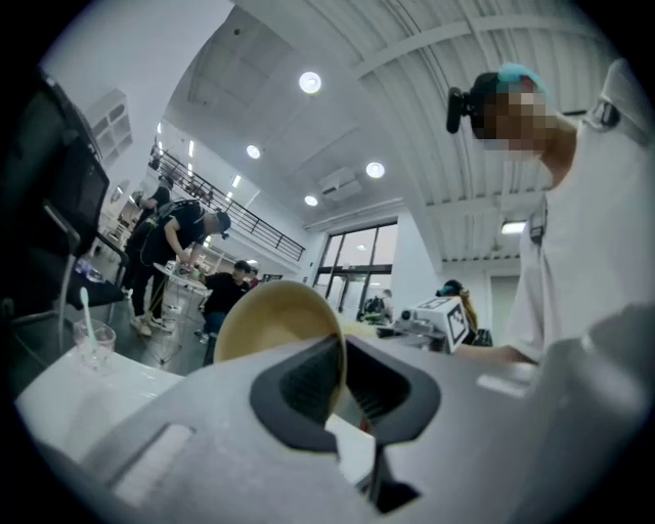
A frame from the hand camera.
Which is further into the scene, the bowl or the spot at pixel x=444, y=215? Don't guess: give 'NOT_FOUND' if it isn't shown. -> spot at pixel x=444, y=215
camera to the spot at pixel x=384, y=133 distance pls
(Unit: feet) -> 4
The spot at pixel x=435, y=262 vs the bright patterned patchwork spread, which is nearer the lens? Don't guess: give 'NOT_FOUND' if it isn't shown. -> NOT_FOUND
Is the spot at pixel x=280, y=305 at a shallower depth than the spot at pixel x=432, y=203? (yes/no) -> yes
